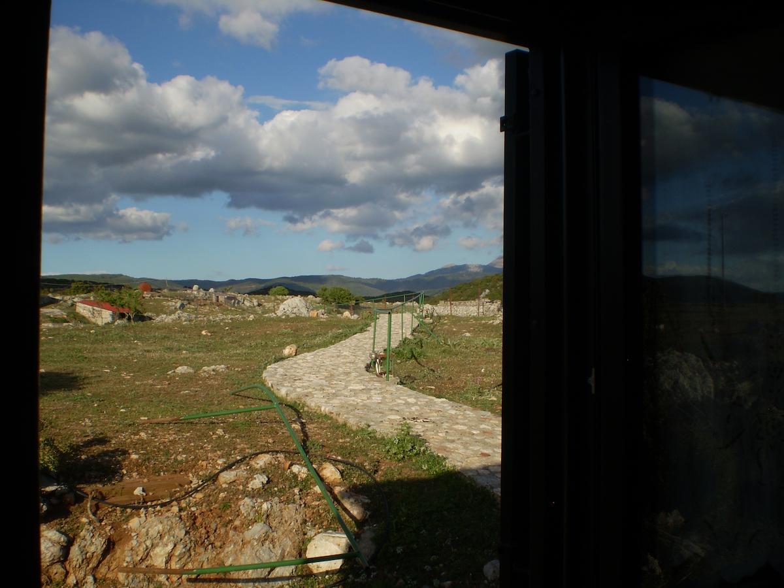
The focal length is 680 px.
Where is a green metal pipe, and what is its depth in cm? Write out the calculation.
Location: (270, 564)
Edges: (181, 573), (359, 554)
Apparent size = √((359 - 181)² + (573 - 554)²) = 179 px
Real size ≈ 105.0 cm
Depth = focal length × real size / apparent size = 680 × 105.0 / 179 = 398.9 cm
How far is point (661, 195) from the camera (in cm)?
281.3
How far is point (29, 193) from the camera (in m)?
2.492
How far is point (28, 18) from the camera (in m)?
2.487
